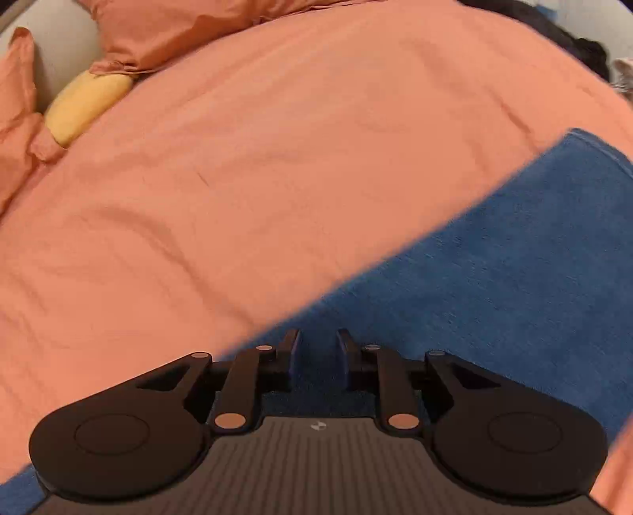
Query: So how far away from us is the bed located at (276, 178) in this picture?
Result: 251 millimetres
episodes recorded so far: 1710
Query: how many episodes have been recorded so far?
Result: 1710 episodes
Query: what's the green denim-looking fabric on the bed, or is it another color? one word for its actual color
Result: Blue
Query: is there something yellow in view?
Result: Yes, there's a yellow object near the pillows at the top left.
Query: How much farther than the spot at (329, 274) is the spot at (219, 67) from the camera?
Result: 157 millimetres
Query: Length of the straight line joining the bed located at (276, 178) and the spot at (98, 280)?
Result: 205 millimetres
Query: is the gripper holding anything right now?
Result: No, the jaws are open and nothing is held between them.
